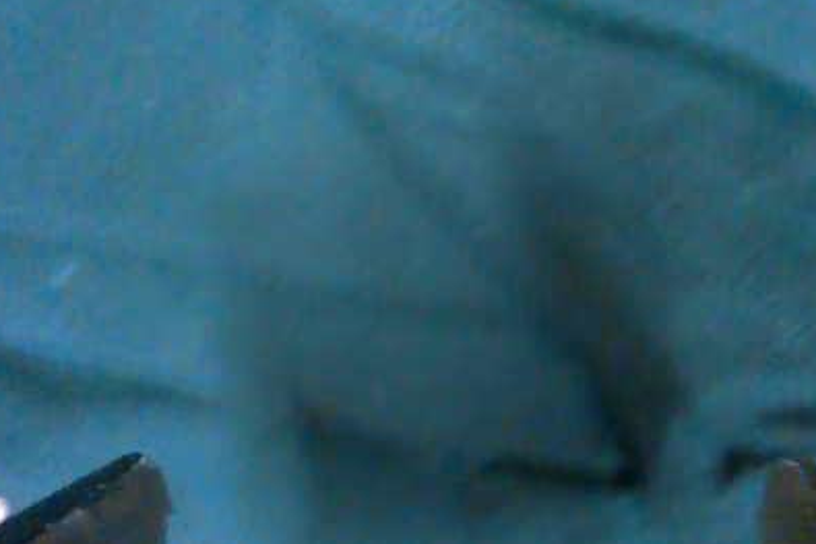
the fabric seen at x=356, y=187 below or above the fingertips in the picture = above
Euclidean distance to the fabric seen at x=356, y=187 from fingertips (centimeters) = 7
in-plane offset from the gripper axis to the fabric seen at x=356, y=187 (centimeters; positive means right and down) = (-2, -2)
